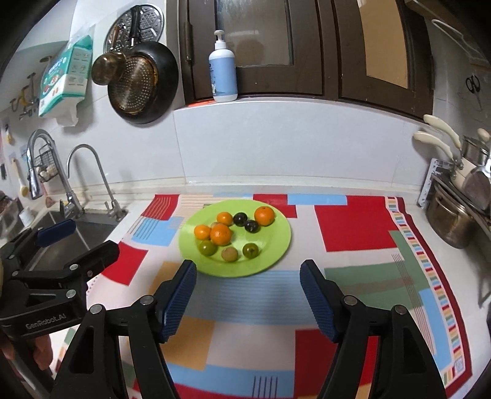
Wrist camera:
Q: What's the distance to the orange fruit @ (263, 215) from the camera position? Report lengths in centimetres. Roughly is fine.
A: About 37 centimetres.
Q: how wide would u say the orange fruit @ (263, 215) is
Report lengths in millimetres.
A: roughly 38 millimetres
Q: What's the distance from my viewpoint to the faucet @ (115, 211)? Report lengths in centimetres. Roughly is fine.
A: Somewhere near 46 centimetres.
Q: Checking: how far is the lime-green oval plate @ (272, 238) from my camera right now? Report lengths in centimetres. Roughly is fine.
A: 35 centimetres or so.
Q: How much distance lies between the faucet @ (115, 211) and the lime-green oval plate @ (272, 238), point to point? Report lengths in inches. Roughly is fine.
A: 18 inches or so.
